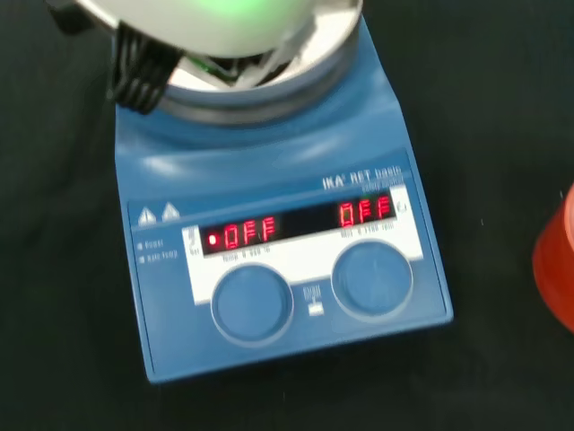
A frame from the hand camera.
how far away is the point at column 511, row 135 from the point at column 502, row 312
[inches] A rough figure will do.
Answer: Approx. 5 inches.
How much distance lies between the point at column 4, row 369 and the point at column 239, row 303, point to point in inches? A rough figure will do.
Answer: Approx. 5 inches.
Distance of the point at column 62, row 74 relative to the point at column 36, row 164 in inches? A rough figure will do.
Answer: Approx. 3 inches.
